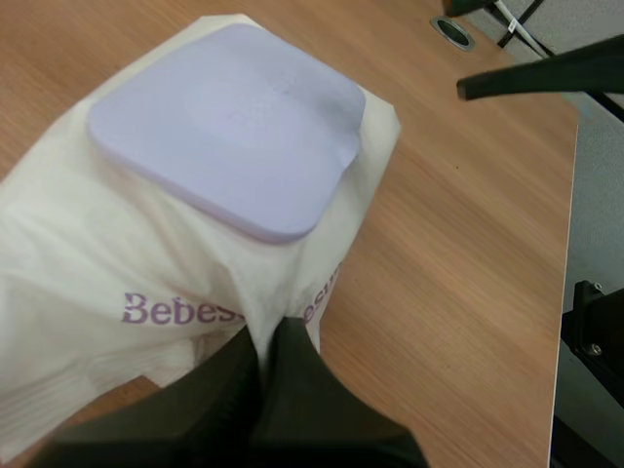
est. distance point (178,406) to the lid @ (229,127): 0.089 metres.
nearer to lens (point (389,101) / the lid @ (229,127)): The lid @ (229,127).
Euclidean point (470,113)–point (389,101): 0.114 metres.
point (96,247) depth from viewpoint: 0.108 metres.
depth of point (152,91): 0.119 metres.
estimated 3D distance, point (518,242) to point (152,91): 0.289 metres.
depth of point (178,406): 0.065 metres.
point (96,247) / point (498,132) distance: 0.405 metres.
